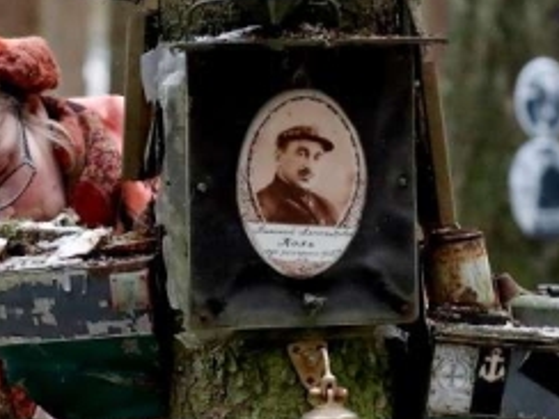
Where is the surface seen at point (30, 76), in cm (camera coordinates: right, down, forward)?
(-43, -23, 830)

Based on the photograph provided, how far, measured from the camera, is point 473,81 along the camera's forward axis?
61.9 feet

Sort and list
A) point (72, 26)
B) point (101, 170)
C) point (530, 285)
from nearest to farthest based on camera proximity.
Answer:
point (101, 170)
point (530, 285)
point (72, 26)

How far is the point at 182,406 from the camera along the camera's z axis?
23.6 feet

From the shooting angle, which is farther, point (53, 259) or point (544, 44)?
point (544, 44)

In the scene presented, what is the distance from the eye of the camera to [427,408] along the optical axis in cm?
709

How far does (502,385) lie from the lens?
7034mm

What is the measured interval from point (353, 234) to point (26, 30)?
62.1ft

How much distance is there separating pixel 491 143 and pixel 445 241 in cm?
1170

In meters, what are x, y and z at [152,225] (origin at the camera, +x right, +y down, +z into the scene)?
(-0.19, 0.02, 7.30)

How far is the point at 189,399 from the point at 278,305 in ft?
1.33

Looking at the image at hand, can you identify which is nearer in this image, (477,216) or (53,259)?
(53,259)

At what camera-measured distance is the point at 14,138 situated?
821cm

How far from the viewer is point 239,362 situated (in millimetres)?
6992

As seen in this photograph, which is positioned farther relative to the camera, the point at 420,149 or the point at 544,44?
the point at 544,44

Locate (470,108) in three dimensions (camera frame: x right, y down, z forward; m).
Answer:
(0.76, -0.40, 18.91)

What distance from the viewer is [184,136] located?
6734 mm

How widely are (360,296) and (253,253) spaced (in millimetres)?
195

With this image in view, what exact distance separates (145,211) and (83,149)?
90 cm

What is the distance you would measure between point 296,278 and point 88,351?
0.47 meters

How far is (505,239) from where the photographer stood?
1872cm

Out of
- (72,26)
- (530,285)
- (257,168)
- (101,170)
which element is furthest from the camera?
(72,26)

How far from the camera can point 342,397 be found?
22.3ft
